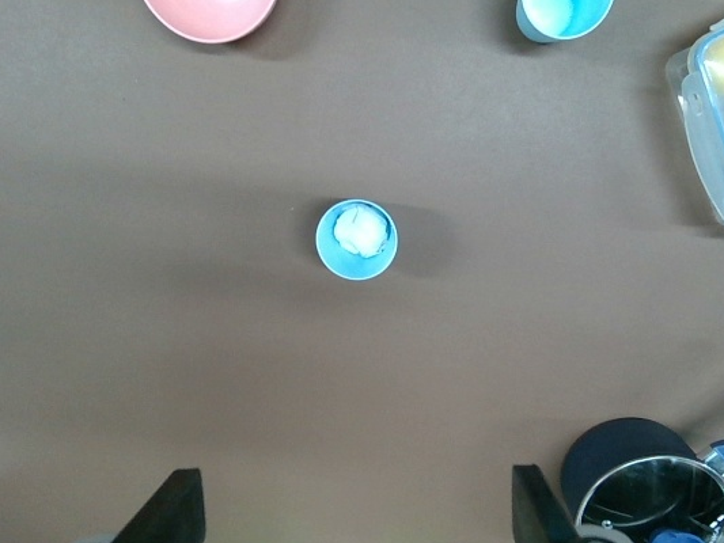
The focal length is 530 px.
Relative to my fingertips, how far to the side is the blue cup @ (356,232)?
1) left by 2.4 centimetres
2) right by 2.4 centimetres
1)
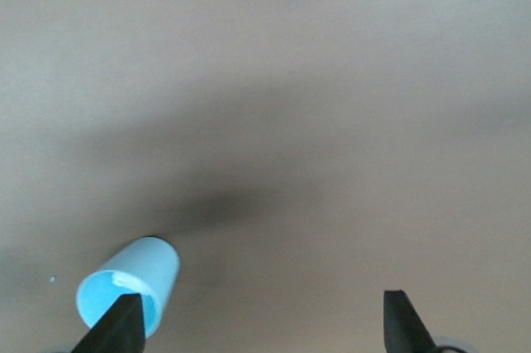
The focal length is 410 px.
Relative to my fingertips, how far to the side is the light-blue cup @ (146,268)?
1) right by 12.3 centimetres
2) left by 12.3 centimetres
2)
